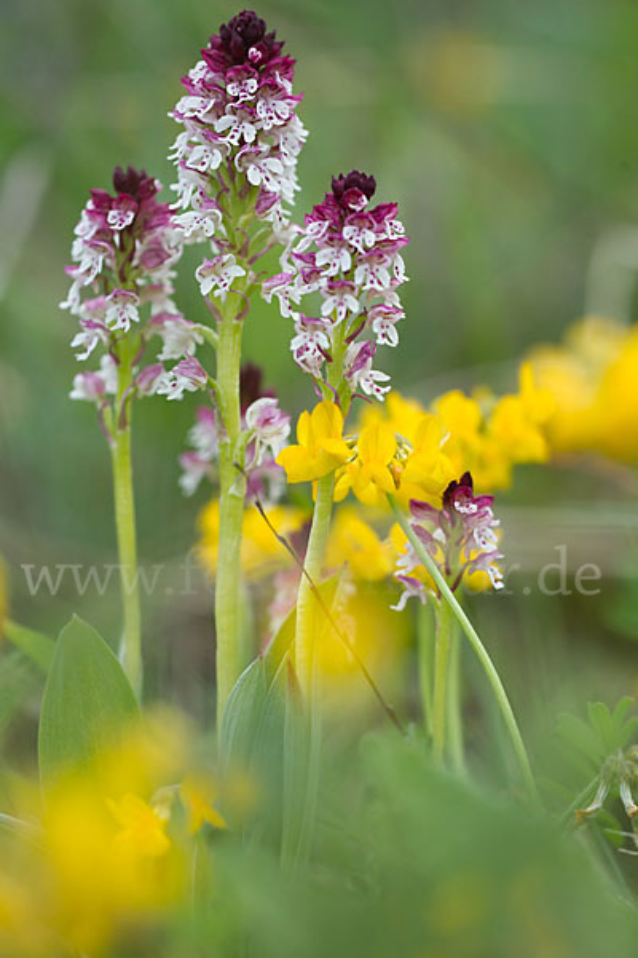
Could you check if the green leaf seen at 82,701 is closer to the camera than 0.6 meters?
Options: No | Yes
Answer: Yes
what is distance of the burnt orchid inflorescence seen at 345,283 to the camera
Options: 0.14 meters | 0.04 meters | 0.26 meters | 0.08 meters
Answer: 0.26 meters
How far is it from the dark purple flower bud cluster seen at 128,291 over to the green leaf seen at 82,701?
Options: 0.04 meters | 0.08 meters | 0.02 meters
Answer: 0.08 meters
